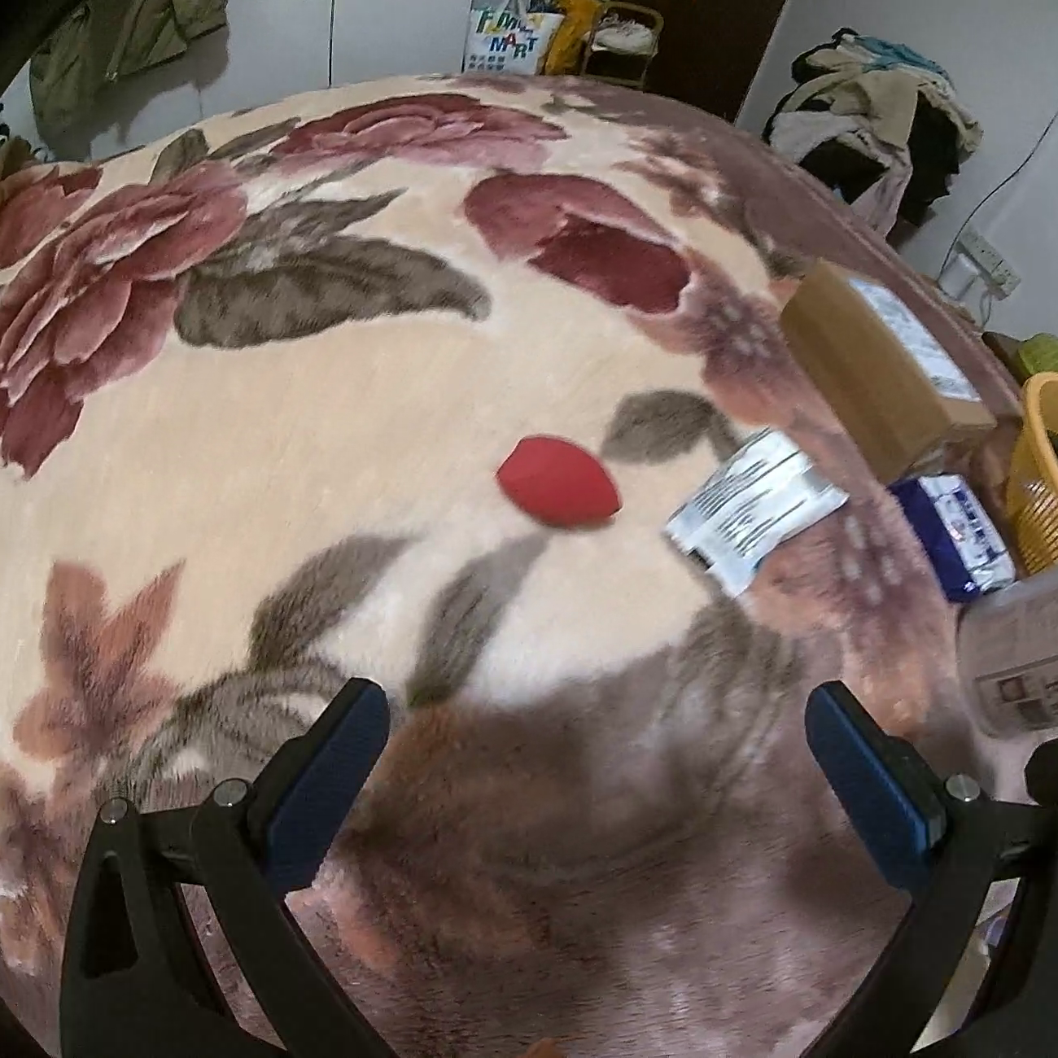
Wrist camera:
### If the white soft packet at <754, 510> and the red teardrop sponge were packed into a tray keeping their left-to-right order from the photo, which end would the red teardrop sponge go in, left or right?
left

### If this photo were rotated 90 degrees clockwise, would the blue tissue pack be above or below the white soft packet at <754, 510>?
below

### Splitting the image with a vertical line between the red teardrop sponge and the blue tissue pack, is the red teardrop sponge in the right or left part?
left

